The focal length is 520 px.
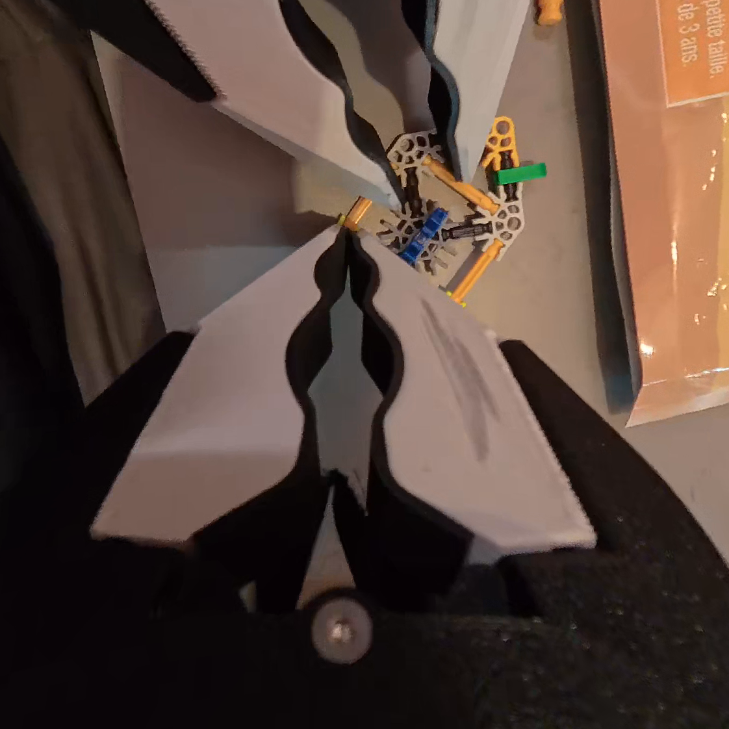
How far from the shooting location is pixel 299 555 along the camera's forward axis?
0.180 m

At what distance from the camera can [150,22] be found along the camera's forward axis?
0.080 m

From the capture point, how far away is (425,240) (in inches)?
5.85

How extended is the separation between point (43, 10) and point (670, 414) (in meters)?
0.306

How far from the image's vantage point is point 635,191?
0.138 meters

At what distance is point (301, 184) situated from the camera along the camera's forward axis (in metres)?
0.146

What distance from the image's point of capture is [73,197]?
238 mm

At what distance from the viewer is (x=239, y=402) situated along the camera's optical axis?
8.3cm

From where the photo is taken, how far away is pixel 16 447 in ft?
0.738

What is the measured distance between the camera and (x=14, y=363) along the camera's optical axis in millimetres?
219

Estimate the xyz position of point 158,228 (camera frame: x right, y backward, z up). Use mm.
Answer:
(-61, -147, 41)

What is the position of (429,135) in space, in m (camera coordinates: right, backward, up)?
(0.018, -0.143, 0.066)

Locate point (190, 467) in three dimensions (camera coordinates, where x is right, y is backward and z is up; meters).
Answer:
(-0.024, -0.074, -0.013)
